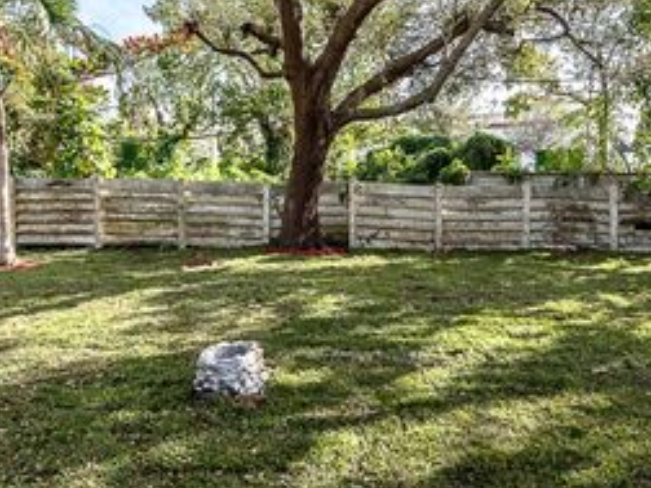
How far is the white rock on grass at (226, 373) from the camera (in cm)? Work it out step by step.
Edges: (194, 369), (269, 370)
Physical span ≈ 38.2 cm
Span in pixels = sqrt((269 - 194)^2 + (370 - 369)^2) = 75 px
Focal length ≈ 650 px
Depth = focal length * physical span / span in pixels = 650 * 38.2 / 75 = 331.1 cm
